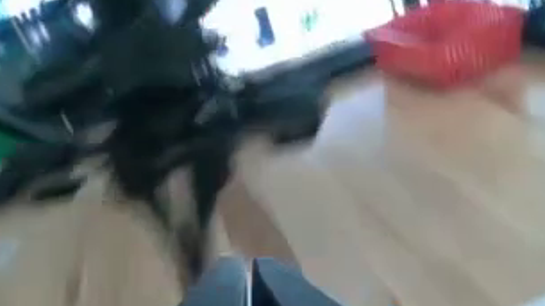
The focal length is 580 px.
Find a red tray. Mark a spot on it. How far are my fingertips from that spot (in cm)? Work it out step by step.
Where the fingertips would meet: pixel (256, 279), depth ≈ 10.9 cm
Red tray: pixel (444, 45), depth ≈ 56.2 cm
Ahead = object depth − fingertip depth = 56.2 − 10.9 = 45.3 cm
Right of the fingertips ≈ 22.6 cm
Down from the fingertips ≈ -14.9 cm
Straight-line distance = √(ahead² + right² + down²) = √(45.3² + 22.6² + (-14.9)²) = 52.8 cm
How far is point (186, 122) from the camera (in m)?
0.324
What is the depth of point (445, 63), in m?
0.570
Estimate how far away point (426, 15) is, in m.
0.689
